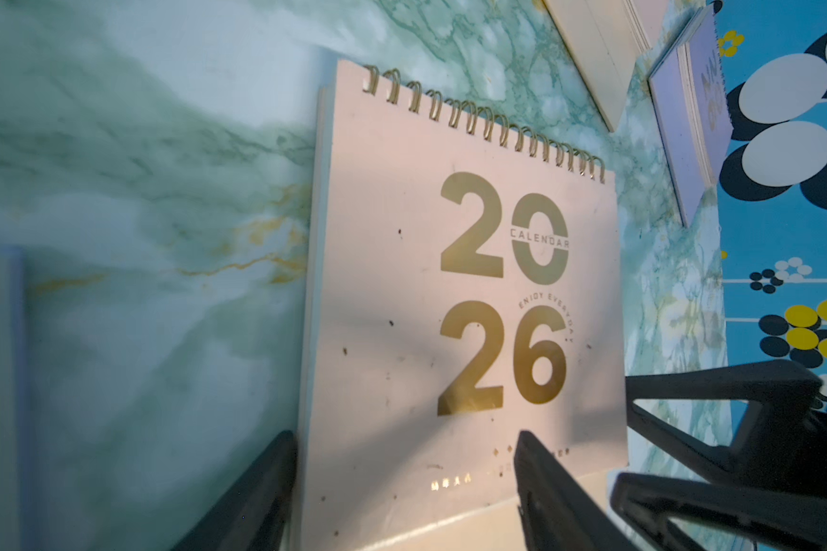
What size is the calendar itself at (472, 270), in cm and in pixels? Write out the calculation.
True span: about 16.0 cm
Endpoints: (458, 517), (483, 106)
Apparent span = sqrt((483 - 458)^2 + (517 - 106)^2) = 412 px
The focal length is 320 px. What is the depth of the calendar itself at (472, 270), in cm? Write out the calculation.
Depth = focal length * true span / apparent span = 320 * 16.0 / 412 = 12.4 cm
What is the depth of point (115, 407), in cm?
7.5
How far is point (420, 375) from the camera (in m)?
0.108
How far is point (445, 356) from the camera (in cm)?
11.4
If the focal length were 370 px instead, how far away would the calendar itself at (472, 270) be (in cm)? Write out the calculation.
Depth = focal length * true span / apparent span = 370 * 16.0 / 412 = 14.4 cm
